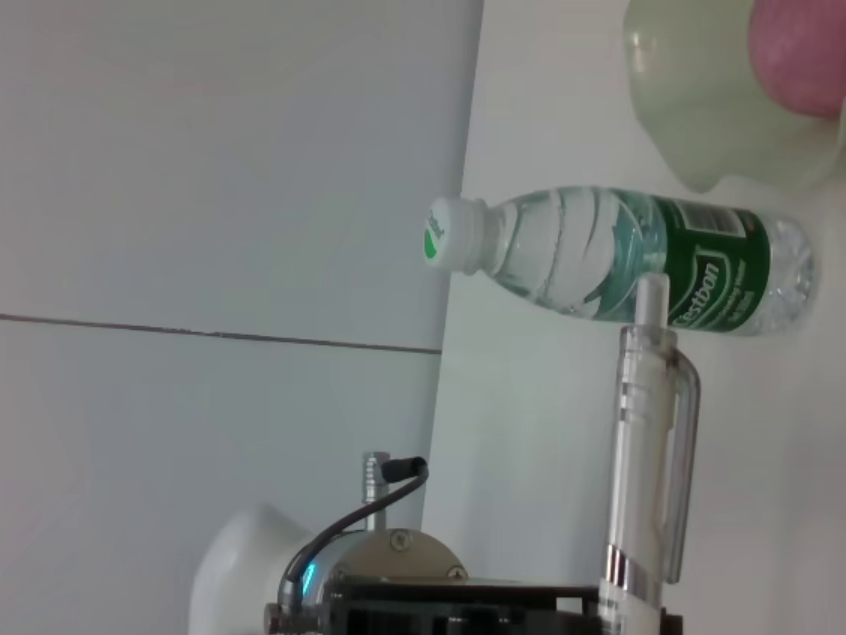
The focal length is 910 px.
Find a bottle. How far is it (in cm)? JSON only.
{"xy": [570, 248], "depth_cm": 39.3}
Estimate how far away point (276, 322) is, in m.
0.841
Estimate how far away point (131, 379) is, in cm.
80.9
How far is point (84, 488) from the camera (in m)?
0.808
